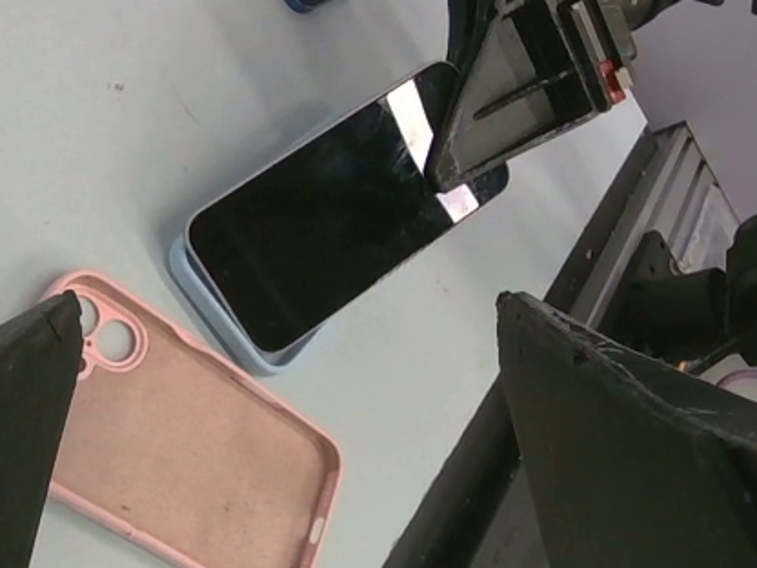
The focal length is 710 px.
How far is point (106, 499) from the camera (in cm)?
25.2
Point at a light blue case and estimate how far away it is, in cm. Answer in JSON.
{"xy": [261, 363], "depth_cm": 31.0}
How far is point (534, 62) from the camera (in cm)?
32.6
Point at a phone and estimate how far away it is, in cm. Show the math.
Position in the image: (301, 239)
Opposite edges: (297, 148), (388, 273)
Apparent size = √((388 − 297)² + (273 − 148)²) = 155 px
Physical size ≈ 7.0 cm
Distance from the camera = focal length × physical size ÷ apparent size = 710 × 7.0 ÷ 155 = 32.1 cm
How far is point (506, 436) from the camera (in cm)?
41.6
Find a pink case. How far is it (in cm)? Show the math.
Position in the image: (184, 457)
Opposite edges: (123, 535), (223, 359)
Apparent size = √((223 − 123)² + (535 − 359)²) = 202 px
Physical size ≈ 7.6 cm
Distance from the camera = focal length × physical size ÷ apparent size = 710 × 7.6 ÷ 202 = 26.7 cm
